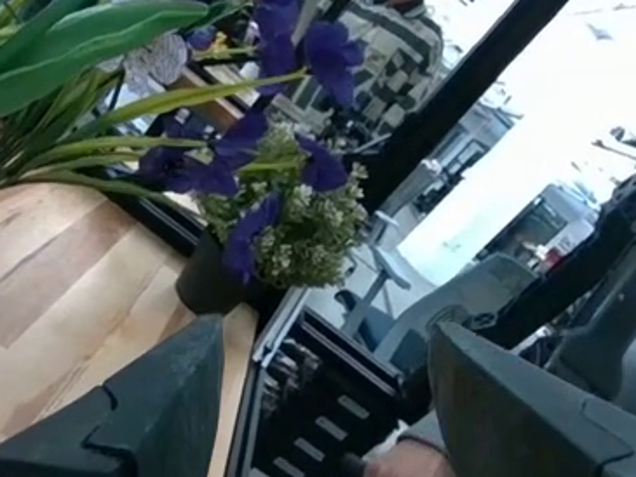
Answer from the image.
- Along the viewing direction, how far away is the spot at 253,295?
A) 399 mm B) 615 mm
- B) 615 mm
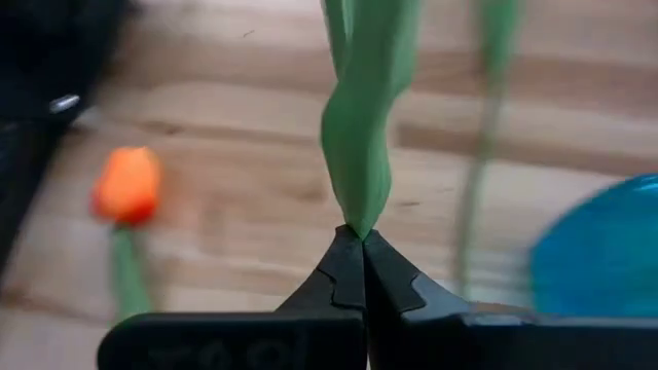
- Along the viewing direction, how far away is the orange tulip located at 128,185?
A) 525 mm B) 182 mm C) 892 mm D) 309 mm
- B) 182 mm
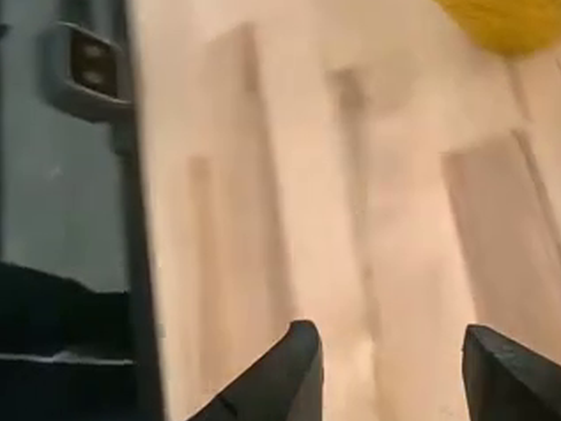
- Along the viewing direction, how far away is the spot at 215,269?
A) 75 mm B) 321 mm C) 155 mm
- B) 321 mm
